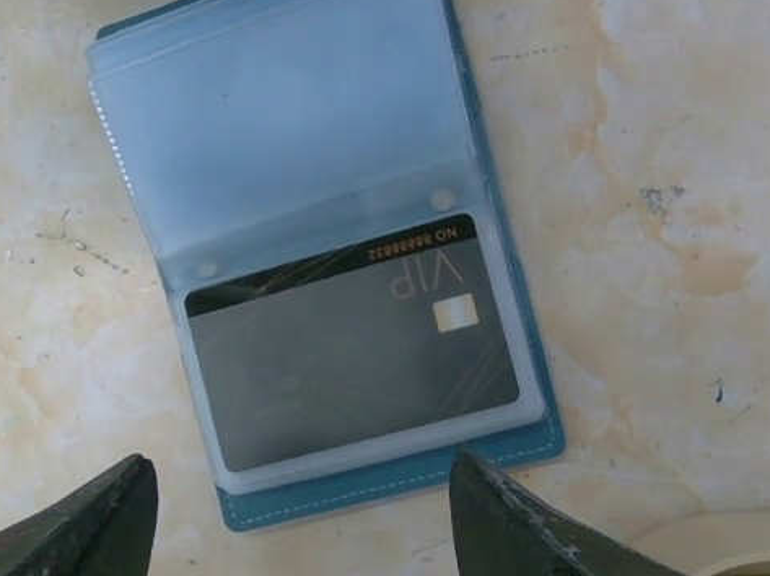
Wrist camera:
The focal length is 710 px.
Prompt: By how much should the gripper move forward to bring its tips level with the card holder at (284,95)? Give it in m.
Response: 0.102 m

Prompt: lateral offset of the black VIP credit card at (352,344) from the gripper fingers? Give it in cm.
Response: 1.3 cm right

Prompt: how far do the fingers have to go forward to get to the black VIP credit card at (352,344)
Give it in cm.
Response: 5.3 cm

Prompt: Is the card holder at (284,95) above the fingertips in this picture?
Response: yes

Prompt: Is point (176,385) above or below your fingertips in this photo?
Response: above

